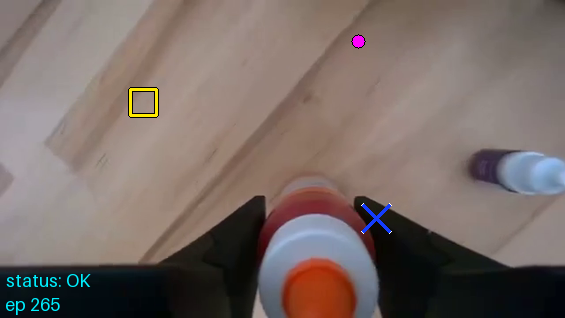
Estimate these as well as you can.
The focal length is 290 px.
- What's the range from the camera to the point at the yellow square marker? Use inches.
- Around 6.4 inches.
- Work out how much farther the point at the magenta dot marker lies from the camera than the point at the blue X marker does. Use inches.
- Around 2.6 inches.
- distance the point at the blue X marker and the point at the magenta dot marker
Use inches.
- Around 4.1 inches.
